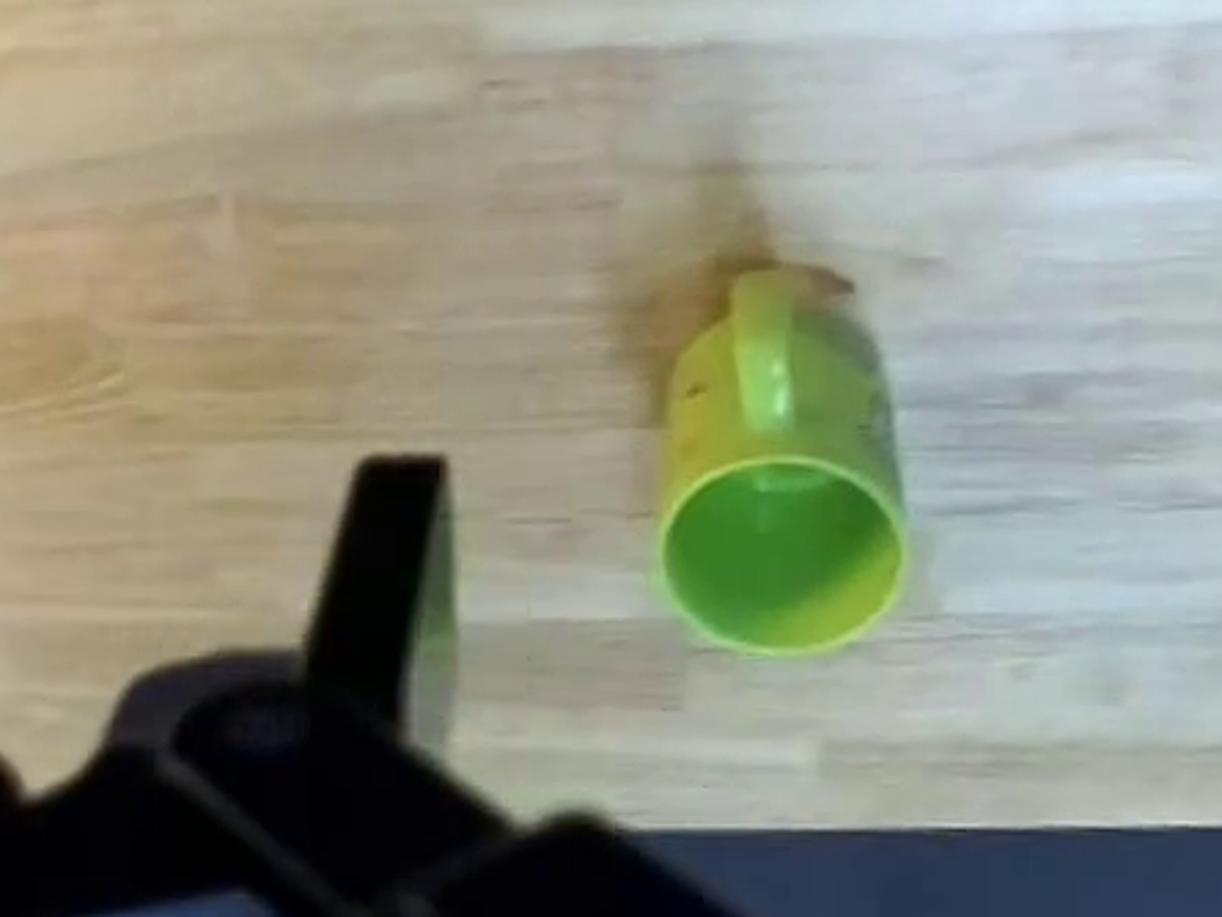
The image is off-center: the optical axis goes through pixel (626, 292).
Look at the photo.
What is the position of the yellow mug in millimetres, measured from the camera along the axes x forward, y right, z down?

728, 56, 94

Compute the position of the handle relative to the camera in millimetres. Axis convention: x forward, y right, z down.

699, 49, -1

